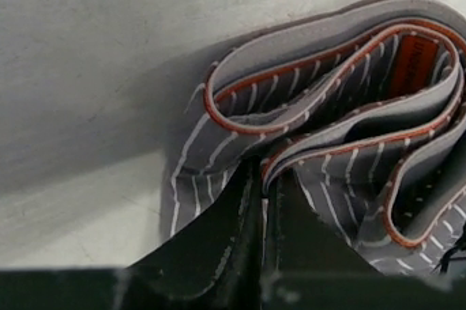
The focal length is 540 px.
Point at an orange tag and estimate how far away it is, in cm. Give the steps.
Location: (416, 59)
Edge pixels: (392, 64), (429, 74)
Size in pixels = sqrt((429 - 392)**2 + (74 - 64)**2) = 38 px
Real size ~ 1.1 cm
Depth = focal length * real size / size in pixels = 540 * 1.1 / 38 = 15.6 cm
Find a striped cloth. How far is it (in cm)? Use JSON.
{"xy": [391, 127], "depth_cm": 14.9}
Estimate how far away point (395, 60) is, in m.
0.156
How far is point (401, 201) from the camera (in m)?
0.158
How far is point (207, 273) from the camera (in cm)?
7.3
